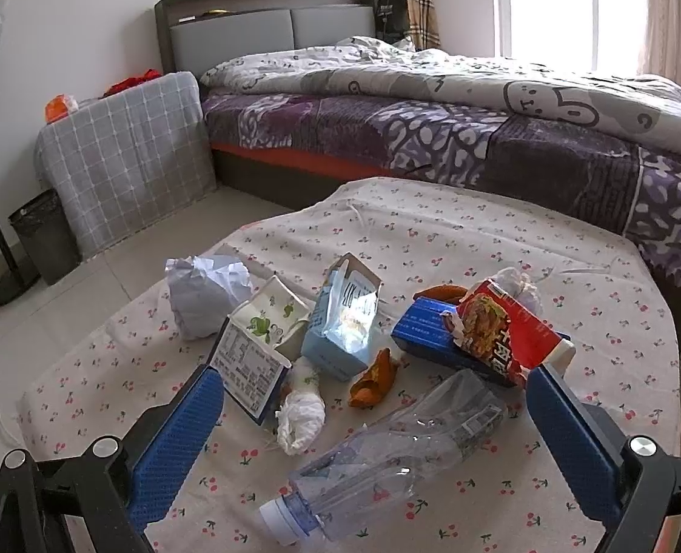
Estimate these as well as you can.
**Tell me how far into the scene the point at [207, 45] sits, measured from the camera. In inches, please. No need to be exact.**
~58 inches

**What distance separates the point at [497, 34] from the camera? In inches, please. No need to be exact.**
~83 inches

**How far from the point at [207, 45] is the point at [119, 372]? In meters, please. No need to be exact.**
~1.69 meters

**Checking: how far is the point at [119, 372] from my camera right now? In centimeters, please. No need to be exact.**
~36 centimeters

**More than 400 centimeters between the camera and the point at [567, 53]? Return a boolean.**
false

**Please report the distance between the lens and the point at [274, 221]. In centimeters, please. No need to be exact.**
~60 centimeters

